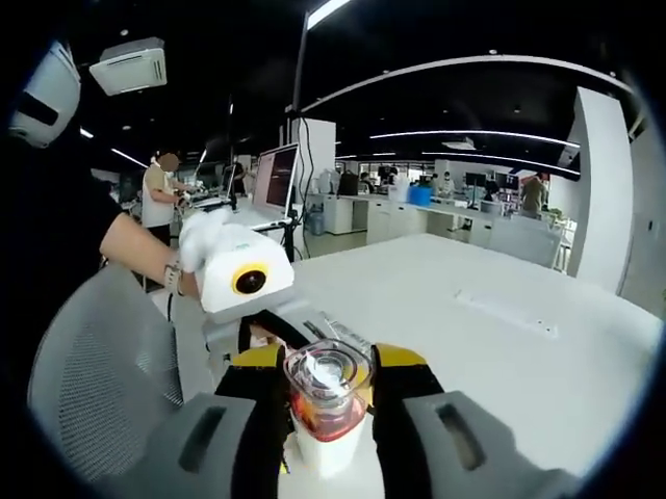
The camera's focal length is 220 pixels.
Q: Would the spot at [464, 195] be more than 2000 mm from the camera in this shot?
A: yes
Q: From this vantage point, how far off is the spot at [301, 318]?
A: about 177 mm
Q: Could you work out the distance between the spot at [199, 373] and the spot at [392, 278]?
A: about 506 mm
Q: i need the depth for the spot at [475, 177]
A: about 4377 mm
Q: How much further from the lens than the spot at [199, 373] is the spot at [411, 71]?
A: about 1825 mm
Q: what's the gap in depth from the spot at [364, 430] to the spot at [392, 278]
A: about 402 mm
